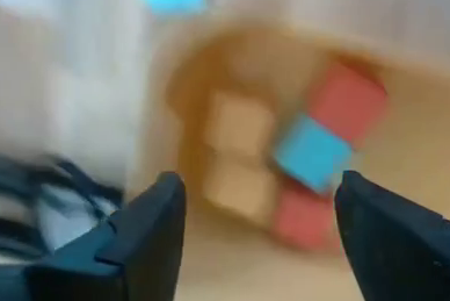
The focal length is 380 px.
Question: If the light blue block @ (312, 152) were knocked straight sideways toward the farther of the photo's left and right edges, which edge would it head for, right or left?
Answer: Left

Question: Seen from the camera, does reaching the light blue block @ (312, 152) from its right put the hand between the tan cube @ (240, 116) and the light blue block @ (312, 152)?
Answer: No

